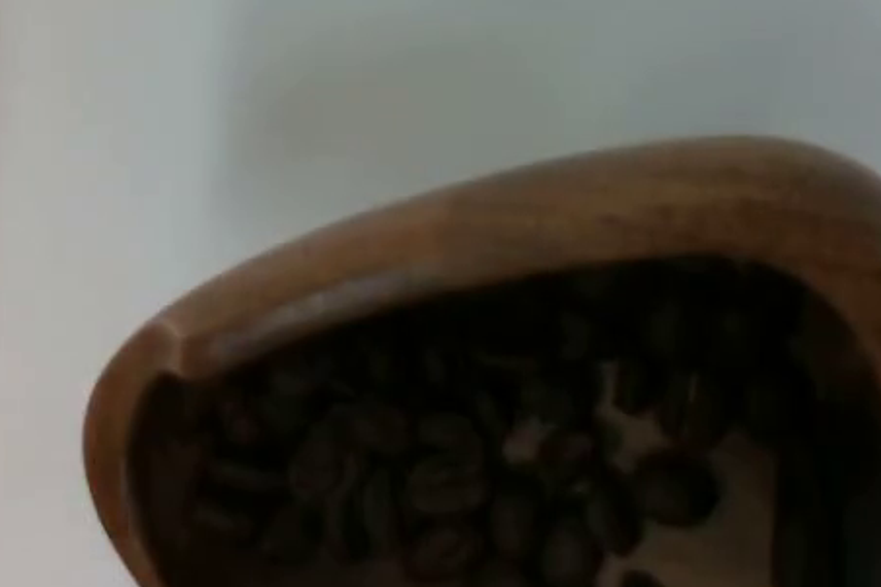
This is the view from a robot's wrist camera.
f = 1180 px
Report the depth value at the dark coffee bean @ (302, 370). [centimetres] 13.9 cm
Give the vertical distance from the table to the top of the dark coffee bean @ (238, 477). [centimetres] 6.9 cm
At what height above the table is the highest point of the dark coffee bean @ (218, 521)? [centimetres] 6.8 cm
